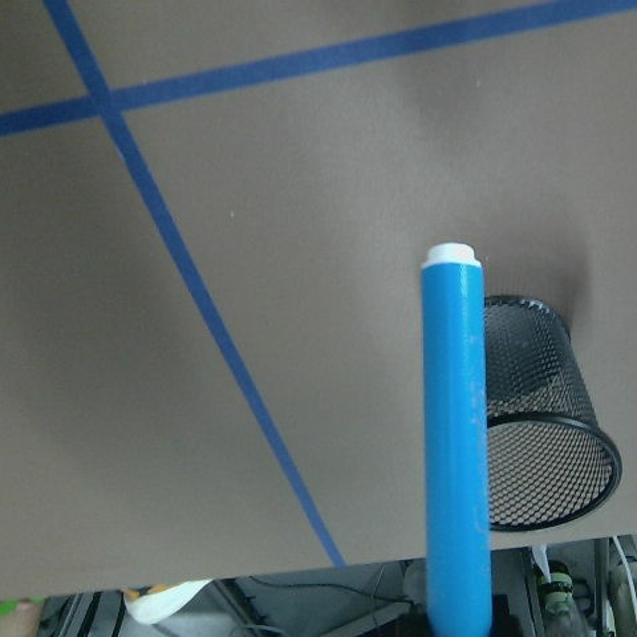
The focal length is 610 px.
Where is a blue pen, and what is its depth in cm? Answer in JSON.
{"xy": [453, 279], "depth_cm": 13.6}
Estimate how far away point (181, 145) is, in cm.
30.3
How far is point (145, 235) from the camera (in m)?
0.338
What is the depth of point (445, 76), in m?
0.279
